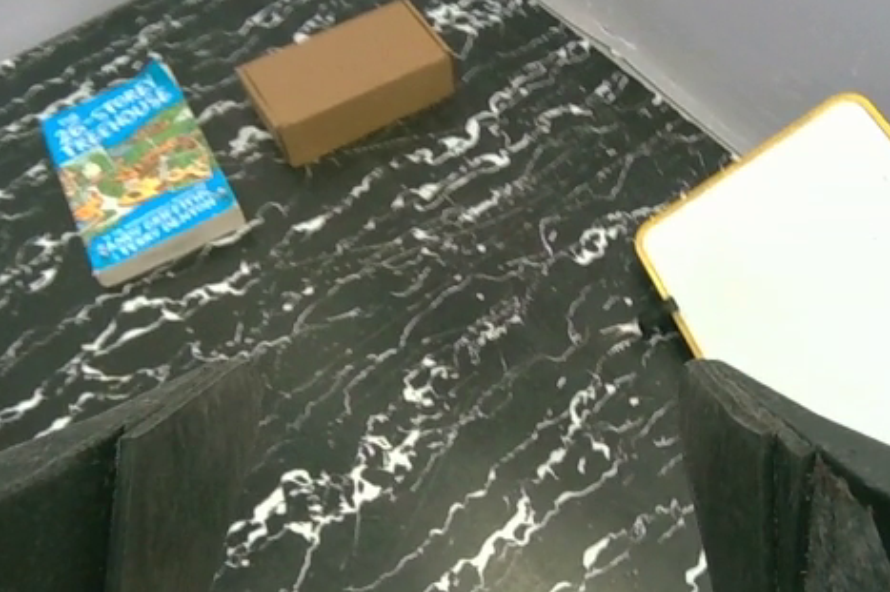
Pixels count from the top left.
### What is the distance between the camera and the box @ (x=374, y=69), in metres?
roughly 0.701m

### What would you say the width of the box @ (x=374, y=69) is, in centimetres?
roughly 11.0cm

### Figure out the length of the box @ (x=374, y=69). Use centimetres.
roughly 18.6cm

